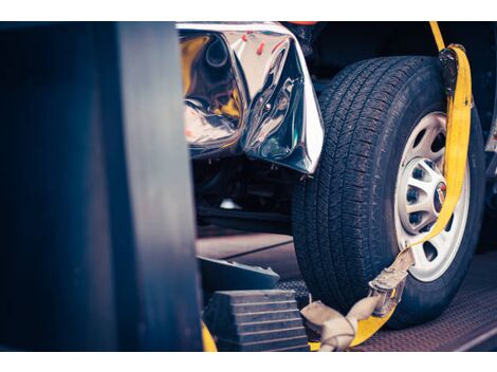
Across, is the yellow strap loop at (449, 164) bigger than 0.35 ft?
Answer:
no
What is the true length of the black rubber tire at (369, 187), not its size in pixels? Tell me briefly.
Answer:
Roughly 2.4 ft at its longest.
How far would I have to move to get from the yellow strap loop at (449, 164) to the black rubber tire at (369, 187) in a straight line? Tell me briefly.
Answer:
I get 1.3 ft.
Say the depth of the yellow strap loop at (449, 164). Tell me briefly.
Answer:
Estimated at 10.0 ft.
